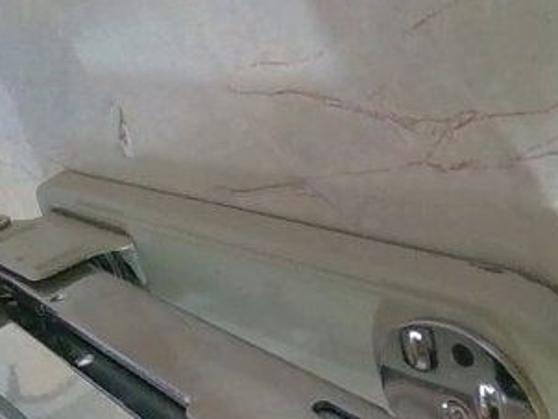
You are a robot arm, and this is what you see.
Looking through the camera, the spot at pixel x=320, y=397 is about 10cm away.
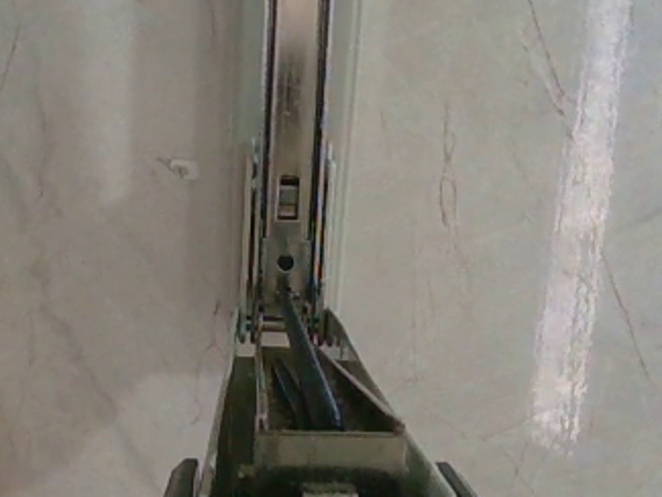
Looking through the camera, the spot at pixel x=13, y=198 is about 21cm away.
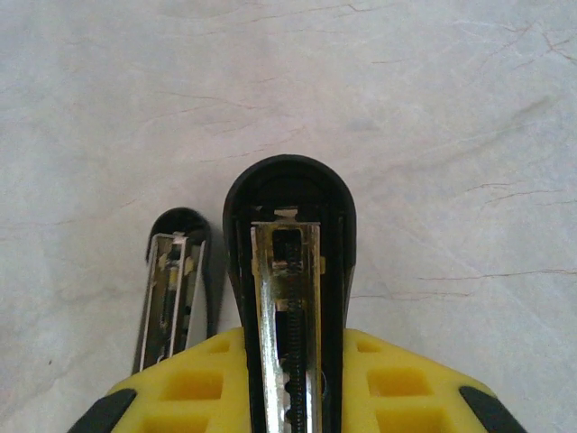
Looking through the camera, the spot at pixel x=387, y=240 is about 15cm away.
